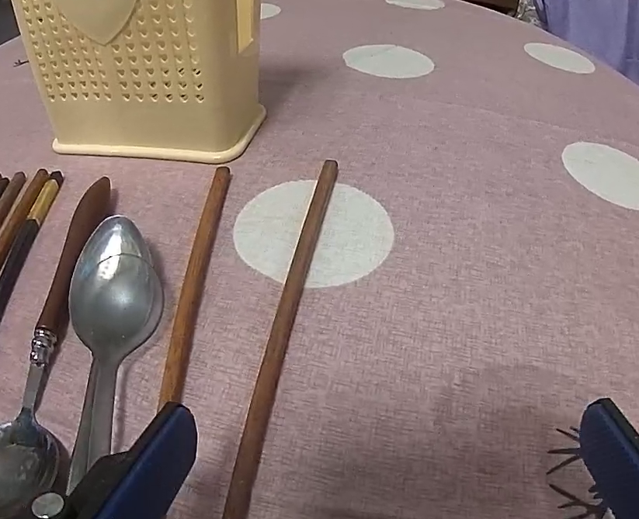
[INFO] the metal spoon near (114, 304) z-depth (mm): 164
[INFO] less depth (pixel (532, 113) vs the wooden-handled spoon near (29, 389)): wooden-handled spoon near (29, 389)
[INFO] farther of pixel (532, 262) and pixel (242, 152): pixel (242, 152)
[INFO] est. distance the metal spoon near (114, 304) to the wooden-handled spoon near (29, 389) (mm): 48
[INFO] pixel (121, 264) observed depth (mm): 172
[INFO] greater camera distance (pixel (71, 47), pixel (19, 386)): pixel (71, 47)
